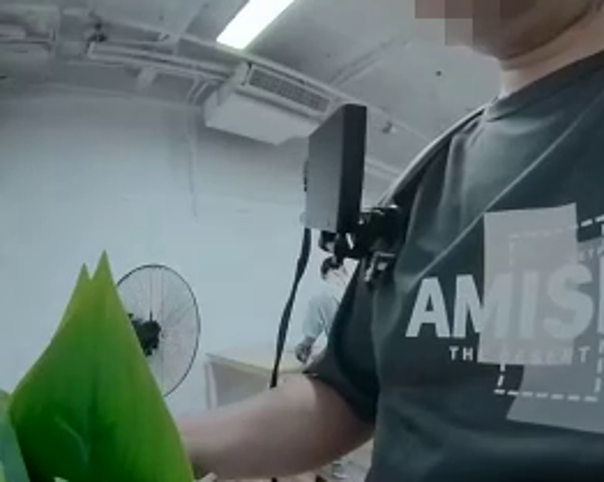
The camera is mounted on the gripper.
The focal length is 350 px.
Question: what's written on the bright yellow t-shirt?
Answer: the t-shirt is actually dark grey, not bright yellow, and the visible big letters on it read "AMIS".

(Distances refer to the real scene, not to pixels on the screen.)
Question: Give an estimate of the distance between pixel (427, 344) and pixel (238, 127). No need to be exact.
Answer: About 11 feet

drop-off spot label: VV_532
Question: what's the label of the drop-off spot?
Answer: the drop-off spot's label is VV_532.

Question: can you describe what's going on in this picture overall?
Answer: someone in a dark printed t-shirt stands close to the camera on the right, with their face blurred out and a flat black device mounted near their shoulder. pointed green leaves fill the lower left corner. behind them is a pale room with another person in the background and exposed pipes along the ceiling.

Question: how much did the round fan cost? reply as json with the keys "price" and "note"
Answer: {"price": null, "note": "can't tell the fan's price from the photo"}

